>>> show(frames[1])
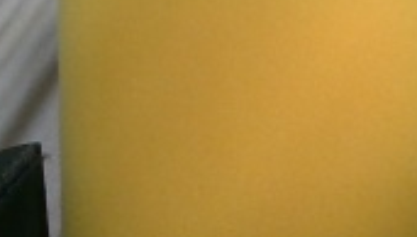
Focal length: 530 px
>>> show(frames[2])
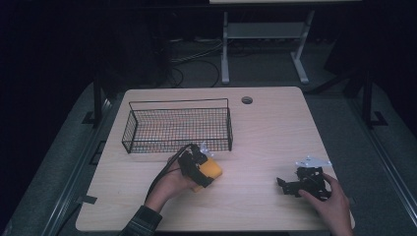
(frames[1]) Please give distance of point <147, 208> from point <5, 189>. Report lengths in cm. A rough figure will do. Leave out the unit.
2
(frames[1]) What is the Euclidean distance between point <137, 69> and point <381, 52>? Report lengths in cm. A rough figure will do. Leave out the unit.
4
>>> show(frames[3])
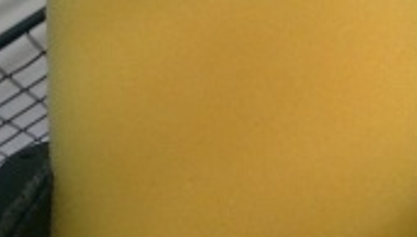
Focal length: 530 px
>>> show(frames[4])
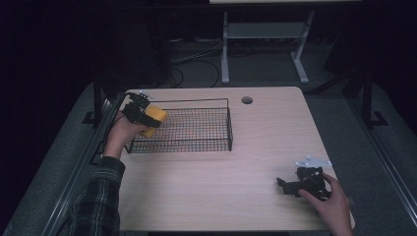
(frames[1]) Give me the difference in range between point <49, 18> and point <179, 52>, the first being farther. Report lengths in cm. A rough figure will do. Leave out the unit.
4
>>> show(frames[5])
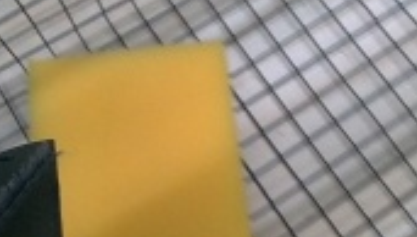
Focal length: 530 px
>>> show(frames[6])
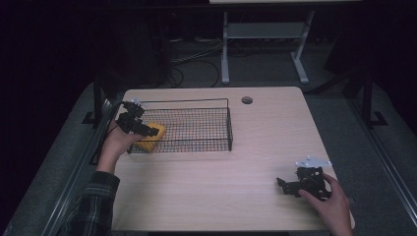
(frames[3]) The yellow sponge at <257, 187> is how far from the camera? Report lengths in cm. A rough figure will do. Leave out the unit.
8
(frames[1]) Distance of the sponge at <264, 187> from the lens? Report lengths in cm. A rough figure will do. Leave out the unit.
8
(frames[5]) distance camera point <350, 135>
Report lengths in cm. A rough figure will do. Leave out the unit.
21
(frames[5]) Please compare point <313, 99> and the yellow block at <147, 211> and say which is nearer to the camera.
yellow block at <147, 211>
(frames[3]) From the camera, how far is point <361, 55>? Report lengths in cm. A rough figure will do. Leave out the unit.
8
